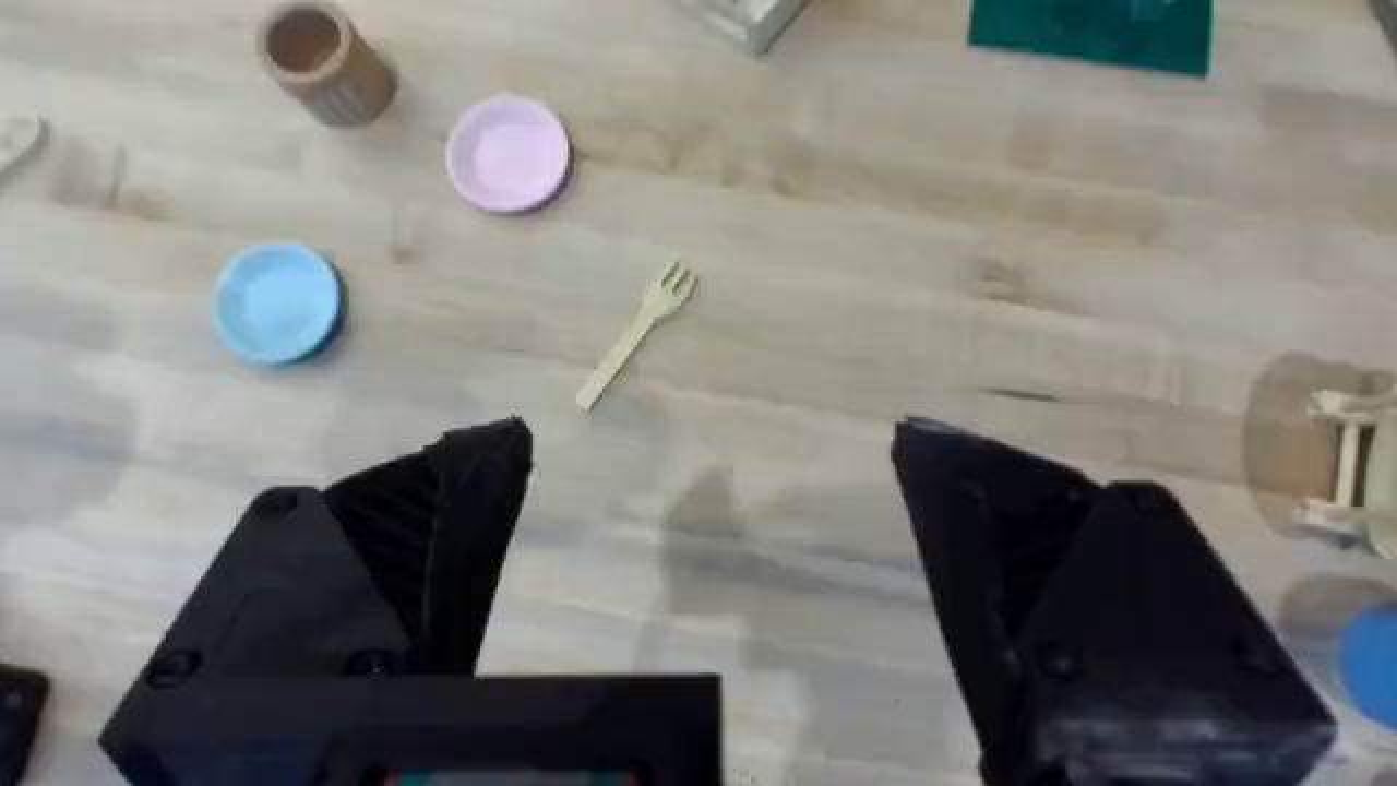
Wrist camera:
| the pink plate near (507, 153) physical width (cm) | 8.2 |
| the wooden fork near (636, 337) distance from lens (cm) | 50.1 |
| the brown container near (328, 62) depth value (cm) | 47.7 |
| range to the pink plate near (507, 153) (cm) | 52.1 |
